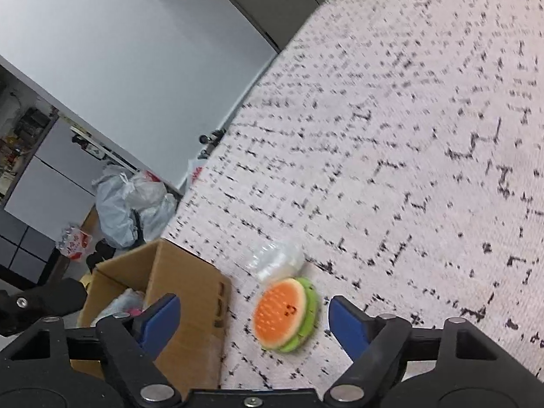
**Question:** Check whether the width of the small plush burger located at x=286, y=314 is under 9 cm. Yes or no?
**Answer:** yes

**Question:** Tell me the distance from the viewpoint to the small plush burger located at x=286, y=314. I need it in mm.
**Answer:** 229

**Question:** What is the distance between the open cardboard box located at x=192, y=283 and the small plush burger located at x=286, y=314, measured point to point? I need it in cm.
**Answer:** 9.6

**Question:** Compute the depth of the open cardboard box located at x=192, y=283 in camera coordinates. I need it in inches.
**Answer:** 11.1

